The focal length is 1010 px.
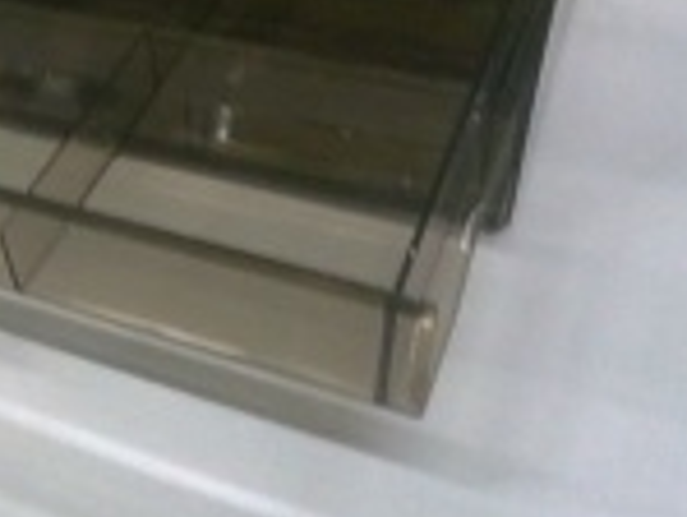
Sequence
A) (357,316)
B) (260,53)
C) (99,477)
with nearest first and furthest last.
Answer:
(357,316), (99,477), (260,53)

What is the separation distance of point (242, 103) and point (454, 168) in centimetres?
8.1

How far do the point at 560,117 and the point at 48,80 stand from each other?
5.42 inches

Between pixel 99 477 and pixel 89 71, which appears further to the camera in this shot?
pixel 89 71

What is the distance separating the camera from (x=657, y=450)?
0.690 feet

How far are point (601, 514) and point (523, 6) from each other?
99 millimetres

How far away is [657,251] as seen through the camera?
0.25m

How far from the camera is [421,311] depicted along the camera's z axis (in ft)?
0.54

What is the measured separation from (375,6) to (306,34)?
0.058 feet

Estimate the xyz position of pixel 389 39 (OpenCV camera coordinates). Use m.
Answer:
(0.009, -0.048, 0.227)

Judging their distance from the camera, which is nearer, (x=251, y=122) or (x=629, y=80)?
(x=251, y=122)

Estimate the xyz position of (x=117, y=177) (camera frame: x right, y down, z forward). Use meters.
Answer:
(-0.060, -0.021, 0.260)

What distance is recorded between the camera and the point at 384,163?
24.7 centimetres

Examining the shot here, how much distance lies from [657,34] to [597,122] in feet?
0.16

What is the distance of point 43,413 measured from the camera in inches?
8.01

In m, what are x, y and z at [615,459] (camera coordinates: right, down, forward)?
(0.050, 0.038, 0.208)

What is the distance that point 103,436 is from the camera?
201mm

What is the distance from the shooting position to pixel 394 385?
173 millimetres

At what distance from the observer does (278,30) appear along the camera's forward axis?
0.23 meters

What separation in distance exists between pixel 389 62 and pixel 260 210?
0.161 ft

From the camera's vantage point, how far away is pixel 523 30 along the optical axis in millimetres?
214

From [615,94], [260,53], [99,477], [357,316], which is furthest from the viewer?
[615,94]

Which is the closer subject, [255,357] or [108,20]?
[255,357]
